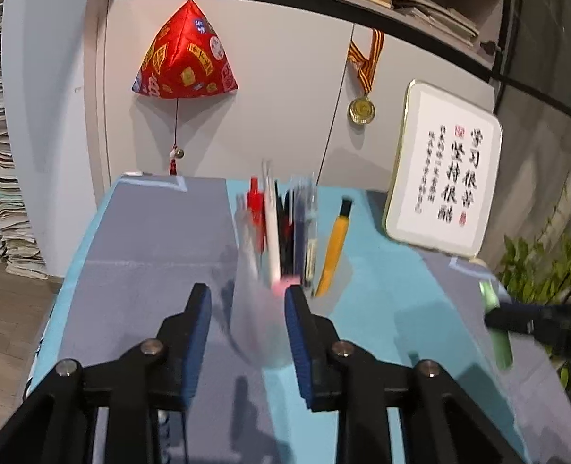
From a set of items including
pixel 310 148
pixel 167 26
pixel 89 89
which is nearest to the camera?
pixel 167 26

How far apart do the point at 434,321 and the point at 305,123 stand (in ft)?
1.634

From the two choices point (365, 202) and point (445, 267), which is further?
point (365, 202)

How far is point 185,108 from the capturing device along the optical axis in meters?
0.549

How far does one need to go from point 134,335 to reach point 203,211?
0.199 m

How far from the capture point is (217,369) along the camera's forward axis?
204 millimetres

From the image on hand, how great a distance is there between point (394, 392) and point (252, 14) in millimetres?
616

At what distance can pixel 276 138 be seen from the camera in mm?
635

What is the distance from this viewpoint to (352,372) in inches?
2.82

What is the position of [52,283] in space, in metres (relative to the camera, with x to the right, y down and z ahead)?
(-0.750, 0.182, 0.706)

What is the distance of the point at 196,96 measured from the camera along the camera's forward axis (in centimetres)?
48.5

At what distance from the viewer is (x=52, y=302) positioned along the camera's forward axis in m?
0.684

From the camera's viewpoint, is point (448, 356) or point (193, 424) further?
point (448, 356)

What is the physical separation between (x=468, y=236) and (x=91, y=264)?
0.517 meters

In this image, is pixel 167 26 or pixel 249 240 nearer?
pixel 249 240

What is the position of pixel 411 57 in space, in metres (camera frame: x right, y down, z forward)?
(0.319, -0.412, 0.561)

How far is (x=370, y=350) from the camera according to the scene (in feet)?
0.817

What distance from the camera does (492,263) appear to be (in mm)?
779

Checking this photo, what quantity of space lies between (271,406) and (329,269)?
4.41 inches

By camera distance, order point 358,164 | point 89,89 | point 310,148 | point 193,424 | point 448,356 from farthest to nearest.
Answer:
point 358,164
point 310,148
point 89,89
point 448,356
point 193,424

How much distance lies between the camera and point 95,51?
1.339 feet

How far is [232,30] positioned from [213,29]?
3.8cm

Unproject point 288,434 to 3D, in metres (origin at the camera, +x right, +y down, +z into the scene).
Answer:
(0.007, 0.147, 0.173)
